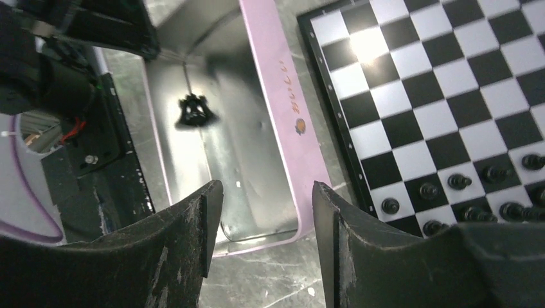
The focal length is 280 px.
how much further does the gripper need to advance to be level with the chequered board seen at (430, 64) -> 0.162 metres
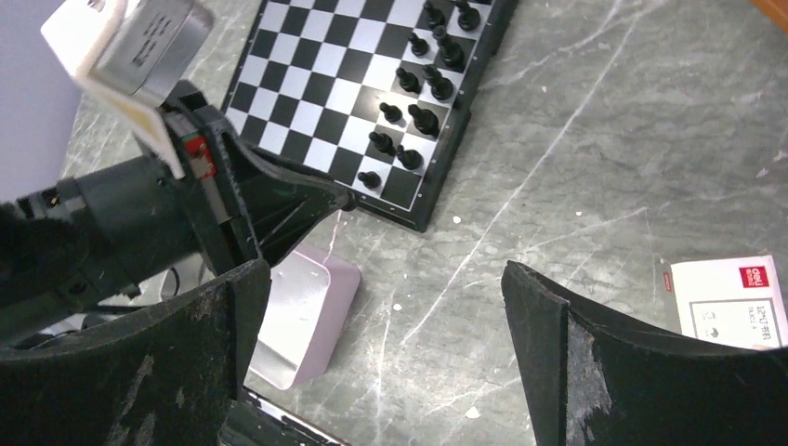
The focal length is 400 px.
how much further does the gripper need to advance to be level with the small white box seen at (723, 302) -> 0.038 metres
